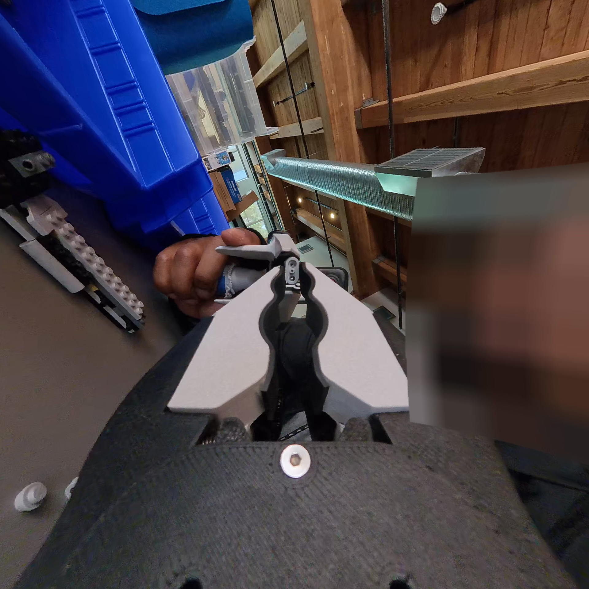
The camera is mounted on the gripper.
Q1. The surface at column 442, row 442 — depth?
A1. 57mm

Q2. Is the separation between the surface at column 502, row 71 and the camera under 1000mm?
A2. nope

Q3. Camera distance of the surface at column 217, row 237?
A3. 223mm

Q4. how much deeper in the frame is the surface at column 268, row 9 than the surface at column 107, row 186
A4. 4547mm

